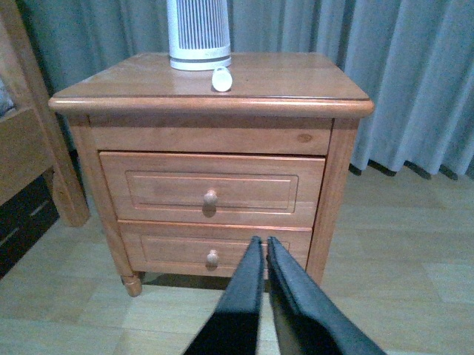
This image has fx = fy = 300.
- If the gripper were to line up with the knob at <209, 197>, would it shift left or right? Use a full sentence.
- Relative to the gripper, the knob at <209, 197> is on the left.
